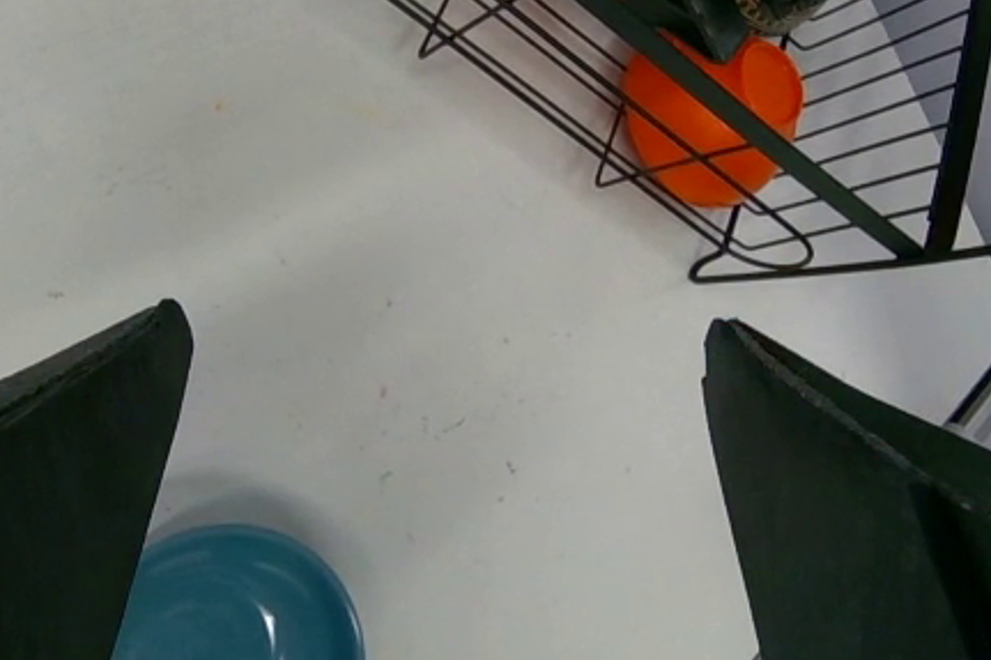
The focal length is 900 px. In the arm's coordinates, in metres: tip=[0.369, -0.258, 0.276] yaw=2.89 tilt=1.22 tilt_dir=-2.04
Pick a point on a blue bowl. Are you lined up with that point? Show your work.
Blue bowl: at (240, 651)
Where the gripper would land if lowered vertically: (137, 416)
Gap right in the image ≈ 0.049 m
Gap up in the image ≈ -0.092 m
Image right, in the arm's axes = (cos(yaw), sin(yaw)) = (cos(2.89), sin(2.89)) = (-0.969, 0.249)
Image up, in the arm's axes = (-sin(yaw), cos(yaw)) = (-0.249, -0.969)
Move = gap right · image right + gap up · image up = 0.049 · (-0.969, 0.249) + (-0.092) · (-0.249, -0.969) = (-0.025, 0.101) m
Target = tip + move = (0.369, -0.258) + (-0.025, 0.101) = (0.344, -0.157) m
Length of the move = √((-0.025)² + 0.101²) = 0.104 m
Lined up (within 0.02 m)? 0.104 ≥ 0.02, so no
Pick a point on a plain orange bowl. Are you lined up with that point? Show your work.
Plain orange bowl: at (762, 77)
Where the gripper would land if lowered vertically: (137, 416)
Gap right in the image ≈ 0.293 m
Gap up in the image ≈ 0.194 m
Image right, in the arm's axes = (cos(yaw), sin(yaw)) = (cos(2.89), sin(2.89)) = (-0.969, 0.249)
Image up, in the arm's axes = (-sin(yaw), cos(yaw)) = (-0.249, -0.969)
Move = gap right · image right + gap up · image up = 0.293 · (-0.969, 0.249) + 0.194 · (-0.249, -0.969) = (-0.332, -0.115) m
Target = tip + move = (0.369, -0.258) + (-0.332, -0.115) = (0.037, -0.373) m
Length of the move = √((-0.332)² + (-0.115)²) = 0.351 m
Lined up (within 0.02 m)? 0.351 ≥ 0.02, so no
